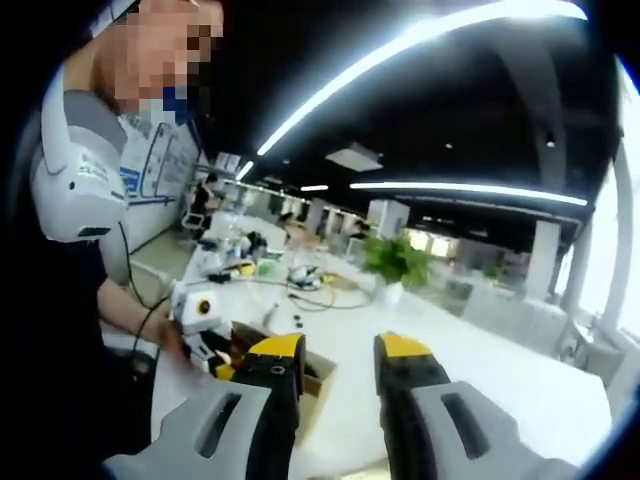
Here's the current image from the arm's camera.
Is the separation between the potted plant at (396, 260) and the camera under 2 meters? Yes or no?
yes

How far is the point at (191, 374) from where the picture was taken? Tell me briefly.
I'd estimate 0.24 meters.

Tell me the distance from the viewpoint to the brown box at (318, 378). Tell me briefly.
Its depth is about 0.17 meters.

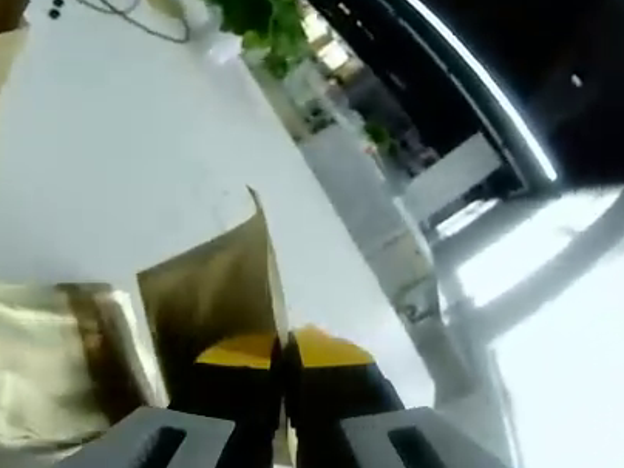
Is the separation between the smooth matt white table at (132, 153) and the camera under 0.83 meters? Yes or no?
yes

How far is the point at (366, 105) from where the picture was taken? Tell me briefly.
I'd estimate 5.45 meters.

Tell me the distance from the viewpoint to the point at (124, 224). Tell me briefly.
Its depth is about 0.30 meters.

